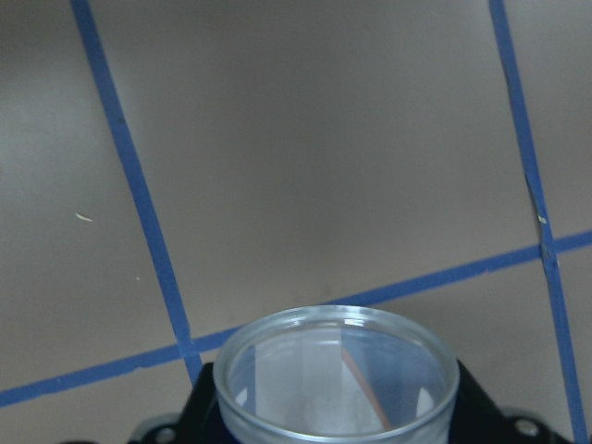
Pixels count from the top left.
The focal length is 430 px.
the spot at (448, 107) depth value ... 10.4 inches
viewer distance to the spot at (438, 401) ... 5.8 inches
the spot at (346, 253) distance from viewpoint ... 10.5 inches
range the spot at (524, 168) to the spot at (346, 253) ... 5.0 inches
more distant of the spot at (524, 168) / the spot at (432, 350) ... The spot at (524, 168)
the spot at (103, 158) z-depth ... 9.6 inches
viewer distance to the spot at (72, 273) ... 9.8 inches
